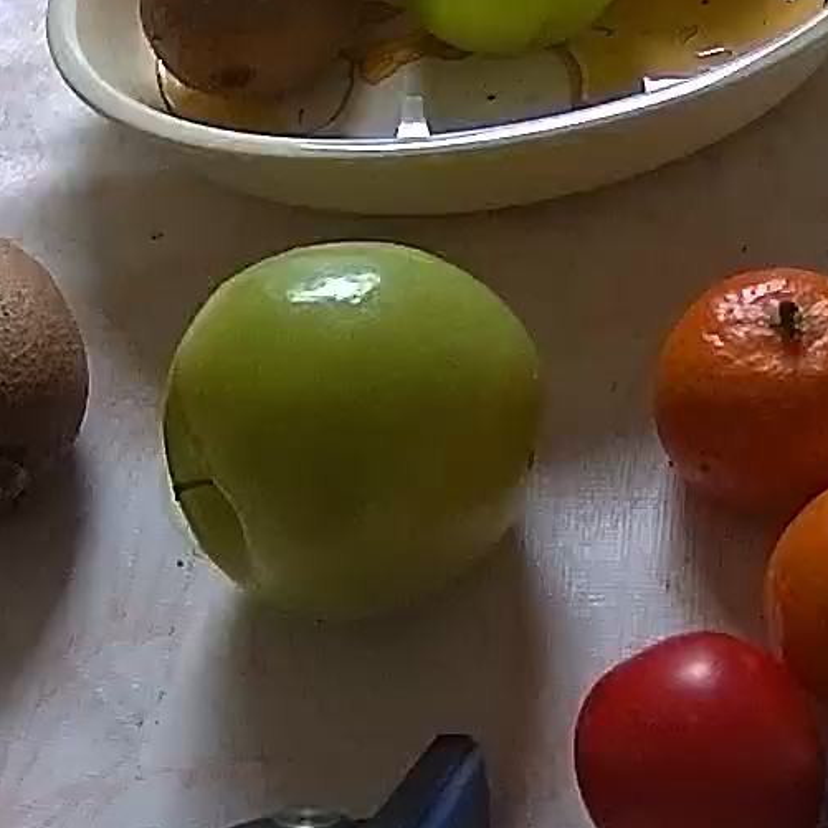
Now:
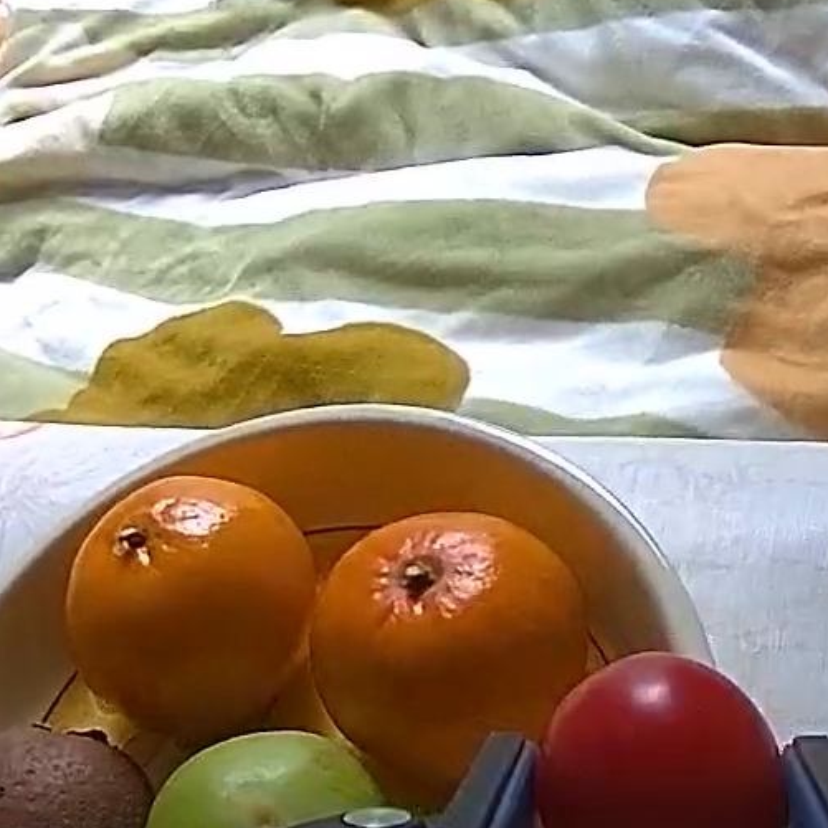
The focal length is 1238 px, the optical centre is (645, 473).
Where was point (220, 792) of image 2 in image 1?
out of view
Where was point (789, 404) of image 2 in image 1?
out of view
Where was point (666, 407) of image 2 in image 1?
out of view
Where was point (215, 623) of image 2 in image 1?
out of view
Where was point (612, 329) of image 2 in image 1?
out of view
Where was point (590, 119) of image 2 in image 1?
out of view
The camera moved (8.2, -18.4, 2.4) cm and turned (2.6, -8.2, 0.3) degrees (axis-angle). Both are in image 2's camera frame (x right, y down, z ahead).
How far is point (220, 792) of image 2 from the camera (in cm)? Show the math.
Same point in image 1: out of view, so can't triangulate
Estimated depth ≈ 21.8 cm
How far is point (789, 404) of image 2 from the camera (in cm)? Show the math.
Same point in image 1: out of view, so can't triangulate
Estimated depth ≈ 55.6 cm
